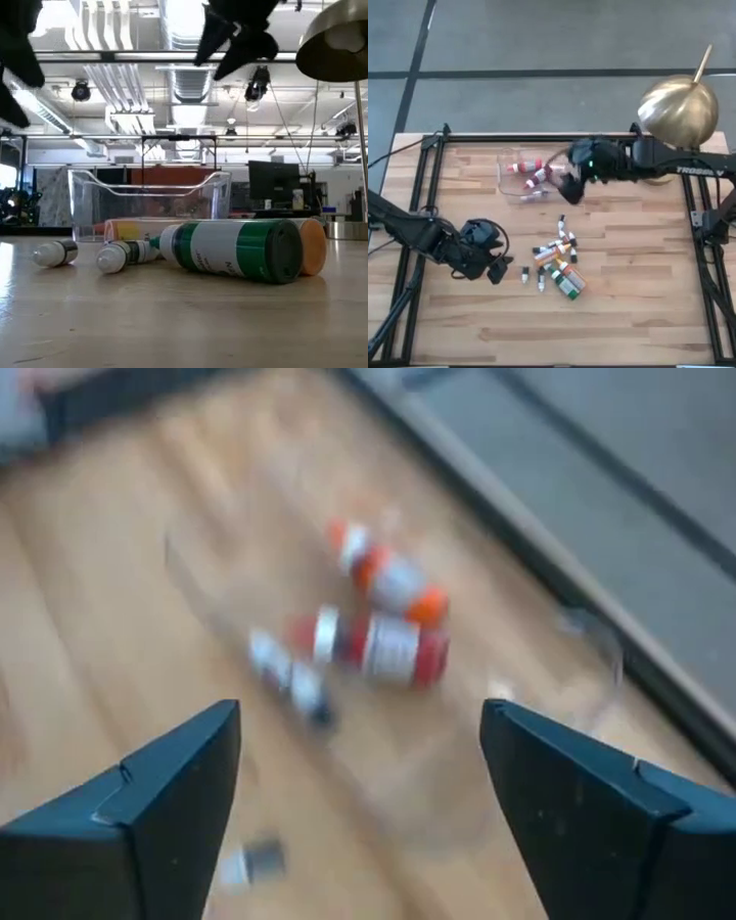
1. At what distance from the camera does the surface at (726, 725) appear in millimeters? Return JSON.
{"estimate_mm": 380}
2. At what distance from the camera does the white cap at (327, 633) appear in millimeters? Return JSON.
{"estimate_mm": 394}
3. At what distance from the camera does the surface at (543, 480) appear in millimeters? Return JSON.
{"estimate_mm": 1574}
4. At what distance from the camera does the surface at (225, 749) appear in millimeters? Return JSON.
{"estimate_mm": 90}
